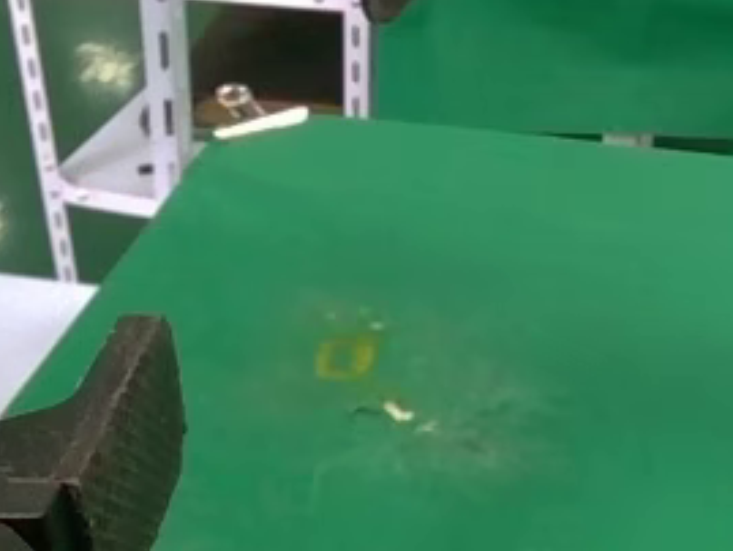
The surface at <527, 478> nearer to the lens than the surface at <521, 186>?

yes

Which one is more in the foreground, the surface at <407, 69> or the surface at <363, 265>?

the surface at <363, 265>

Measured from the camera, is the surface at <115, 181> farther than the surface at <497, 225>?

yes

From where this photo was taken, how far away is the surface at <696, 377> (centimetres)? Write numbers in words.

sixty-four centimetres

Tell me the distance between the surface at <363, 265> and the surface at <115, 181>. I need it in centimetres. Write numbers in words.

one hundred centimetres

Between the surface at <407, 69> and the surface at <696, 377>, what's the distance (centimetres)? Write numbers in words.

one hundred eighty-three centimetres

